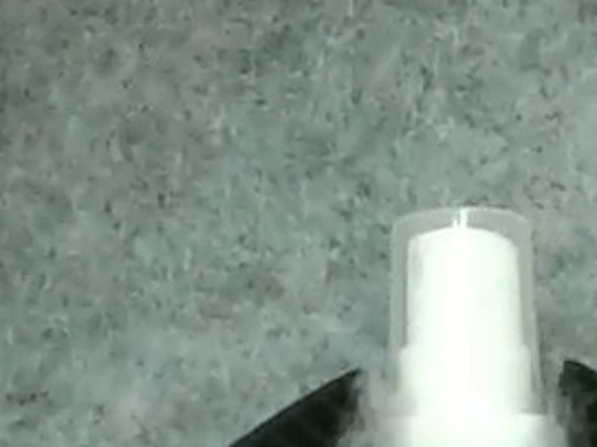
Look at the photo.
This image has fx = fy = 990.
Question: How far does point 395,390 lie from the point of view of this shot? Roughly is fine. Tell me briefly.
Answer: The depth of point 395,390 is 119 millimetres.

Question: How far does point 527,194 lie from the point of view of this shot? Roughly is fine. Tell me briefly.
Answer: The depth of point 527,194 is 134 millimetres.

Question: How far does point 446,124 lie from the point of view of this shot? Roughly is fine. Tell me briefly.
Answer: The depth of point 446,124 is 139 millimetres.

Question: How far does point 463,172 lie from the point of view of this shot? Roughly is fine. Tell me briefly.
Answer: The depth of point 463,172 is 137 millimetres.

